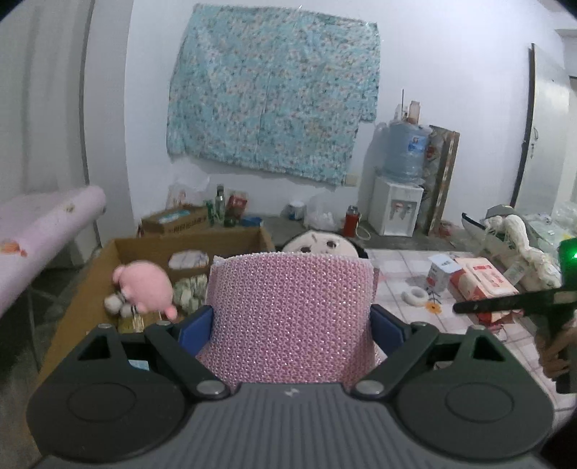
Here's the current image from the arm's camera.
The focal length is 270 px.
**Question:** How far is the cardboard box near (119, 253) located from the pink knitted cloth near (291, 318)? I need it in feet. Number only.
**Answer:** 1.4

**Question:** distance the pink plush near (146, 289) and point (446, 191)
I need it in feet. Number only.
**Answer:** 6.5

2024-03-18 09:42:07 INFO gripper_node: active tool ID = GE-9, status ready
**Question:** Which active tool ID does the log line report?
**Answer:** GE-9

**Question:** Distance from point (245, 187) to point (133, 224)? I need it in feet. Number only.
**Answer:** 2.7

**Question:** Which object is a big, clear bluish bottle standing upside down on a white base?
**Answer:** It is a water cooler jug on its dispenser.

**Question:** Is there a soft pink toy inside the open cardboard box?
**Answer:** Yes, there is

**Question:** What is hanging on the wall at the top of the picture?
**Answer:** A teal patterned cloth

